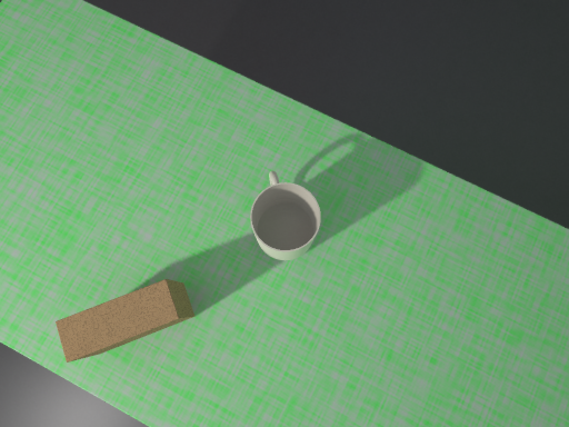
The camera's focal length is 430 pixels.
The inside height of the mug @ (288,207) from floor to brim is 103mm.
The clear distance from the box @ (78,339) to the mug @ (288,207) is 122mm.
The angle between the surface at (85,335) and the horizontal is 0°.
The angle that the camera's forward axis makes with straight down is 12°.
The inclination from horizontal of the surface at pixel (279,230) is 0°.
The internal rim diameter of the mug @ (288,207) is 85mm.
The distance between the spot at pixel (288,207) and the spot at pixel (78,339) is 326mm.
